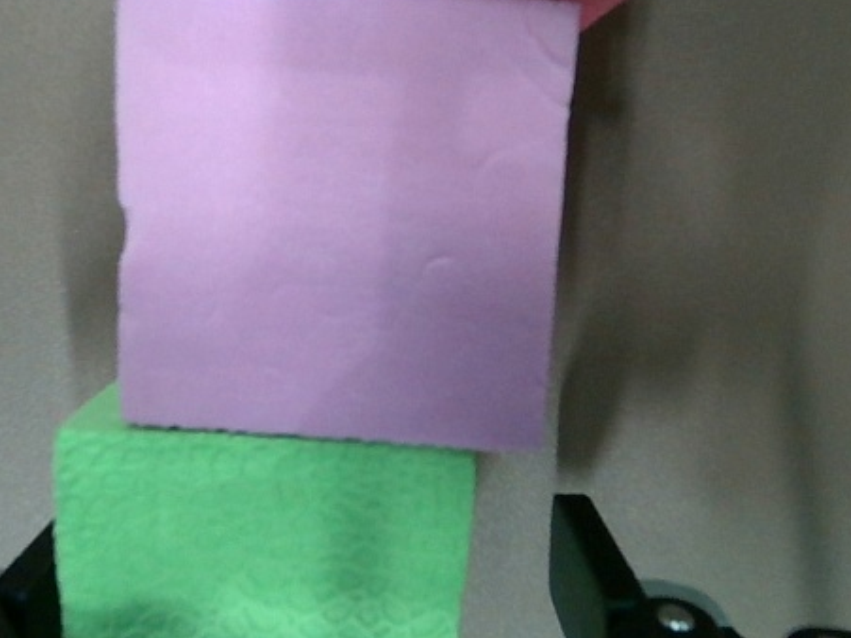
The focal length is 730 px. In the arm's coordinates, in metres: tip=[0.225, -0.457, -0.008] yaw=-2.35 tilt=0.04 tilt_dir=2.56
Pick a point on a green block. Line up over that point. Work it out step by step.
Green block: pixel (266, 569)
Spot straight below the gripper: (337, 527)
Gap right in the image ≈ -0.006 m
Gap up in the image ≈ 0.025 m (as if seen from straight overhead; perspective puts the point's pixel below the landing spot)
Image right, in the arm's axes = (cos(yaw), sin(yaw)) = (cos(-2.35), sin(-2.35)) = (-0.703, -0.711)
Image up, in the arm's axes = (-sin(yaw), cos(yaw)) = (0.711, -0.703)
Move = gap right × image right + gap up × image up = -0.006 × (-0.703, -0.711) + 0.025 × (0.711, -0.703) = (0.022, -0.013) m
New position = tip + move = (0.225, -0.457) + (0.022, -0.013) = (0.247, -0.470) m
Length of the move = √(0.022² + (-0.013)²) = 0.026 m
Lined up before the move (within 0.02 m)? 0.026 ≥ 0.02, so no
